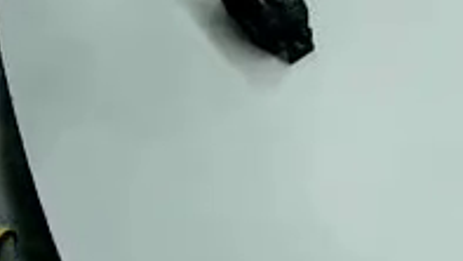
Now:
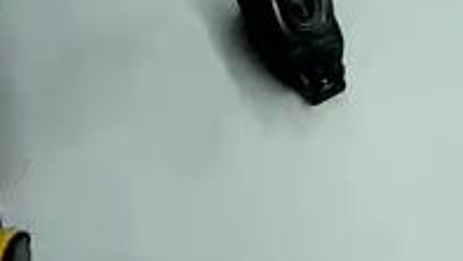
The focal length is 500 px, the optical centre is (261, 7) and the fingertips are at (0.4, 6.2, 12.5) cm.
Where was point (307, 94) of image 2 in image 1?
[284, 56]
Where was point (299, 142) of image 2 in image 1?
[283, 100]
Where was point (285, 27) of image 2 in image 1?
[263, 1]
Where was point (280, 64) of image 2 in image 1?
[261, 34]
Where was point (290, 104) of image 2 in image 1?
[271, 66]
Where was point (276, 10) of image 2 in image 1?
out of view
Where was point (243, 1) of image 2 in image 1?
out of view
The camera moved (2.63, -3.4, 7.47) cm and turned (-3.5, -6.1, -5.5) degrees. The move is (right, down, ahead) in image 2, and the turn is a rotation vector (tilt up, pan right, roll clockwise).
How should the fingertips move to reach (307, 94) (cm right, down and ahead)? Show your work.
In image 1: (284, 56)
Lens distortion: small
Corrected for the turn = (284, 56) rotated by (3.5, 6.1, 5.5) degrees = (334, 30)
Shift in y = 30 - 94 = -64 px
Pixels from centre = 30 - 7 = 23 px
Depth = (focal length * move down - pixels from centre * move ahead) / shift = (500 * (-3.4) - 23 * 7.47) / (-64) = (-1700 - 171.81) / (-64) = -1871.81 / (-64) = 29.2 cm
Right of the camera = (x - centre x) * depth / focal length = (307 - 261) * 29.2 / 500 = 2.7 cm
Down from the camera = (y - centre y) * depth / focal length = (94 - 7) * 29.2 / 500 = 5.1 cm
From the fingertips = (right, down, depth) - fingertips = (2.7, 5.1, 29.2) - (0.4, 6.2, 12.5) = (2.3, -1.1, 16.7) cm
Would closing now pinch that exact spot? no
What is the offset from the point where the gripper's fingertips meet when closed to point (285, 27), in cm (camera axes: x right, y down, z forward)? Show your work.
In image 1: (263, 1)
Lens distortion: small
Corrected for the turn = (263, 1) rotated by (3.5, 6.1, 5.5) degrees = (319, -27)
Shift in y = -27 - 27 = -54 px
Pixels from centre = -27 - 7 = -34 px
Depth = (focal length * move down - pixels from centre * move ahead) / shift = (500 * (-3.4) - (-34) * 7.47) / (-54) = (-1700 - (-253.98)) / (-54) = -1446.02 / (-54) = 26.8 cm
Right of the camera = (x - centre x) * depth / focal length = (285 - 261) * 26.8 / 500 = 1.3 cm
Down from the camera = (y - centre y) * depth / focal length = (27 - 7) * 26.8 / 500 = 1.1 cm
From the fingertips = (right, down, depth) - fingertips = (1.3, 1.1, 26.8) - (0.4, 6.2, 12.5) = (0.9, -5.1, 14.3) cm
Would closing now pinch that exact spot? no
